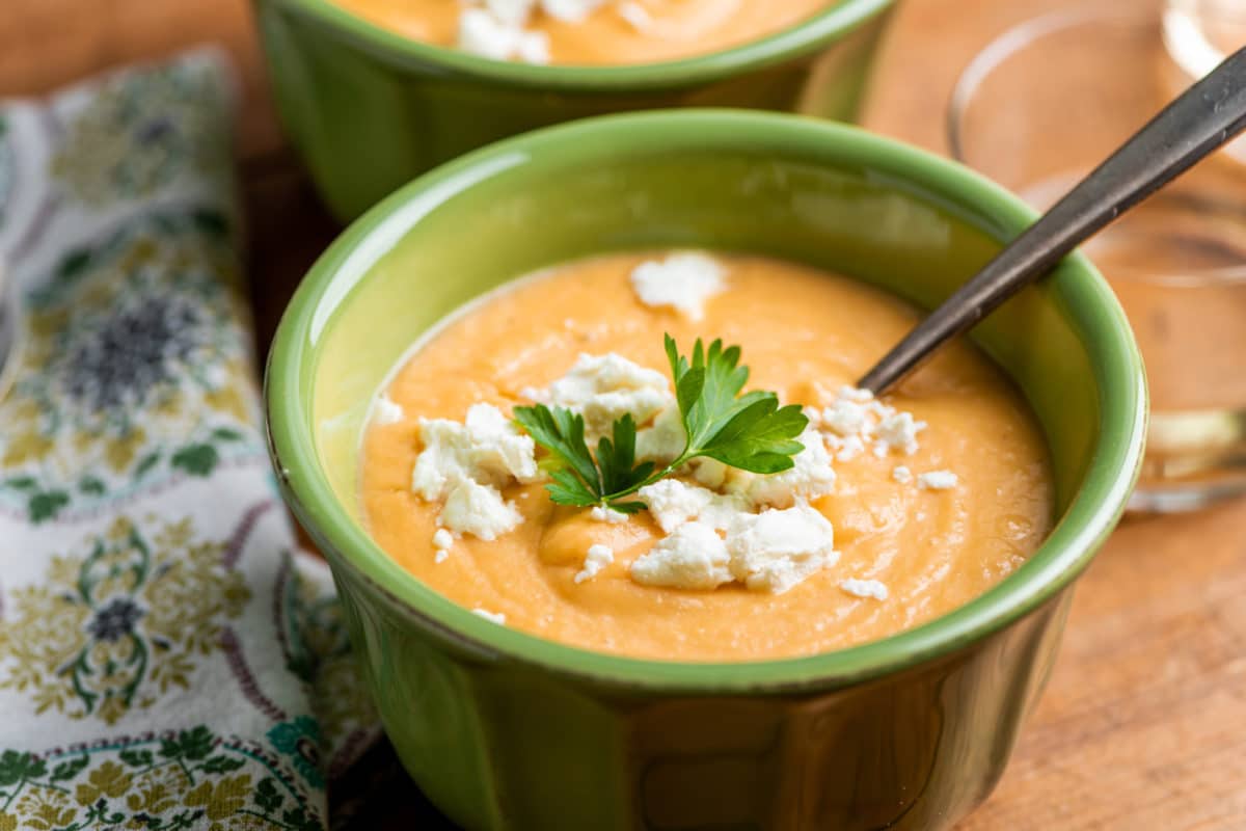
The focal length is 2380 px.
Input: Check the length of the fresh parsley sprig @ [702, 423]. (Unit: cm) Just the number.
Output: 3.9
Input: longest dimension the creamy orange soup @ [780, 359]
(Unit: cm) Just the number.
Output: 10.3
Input: Find the depth of the creamy orange soup @ [780, 359]. (Unit: cm) Just the number.
Output: 38.2
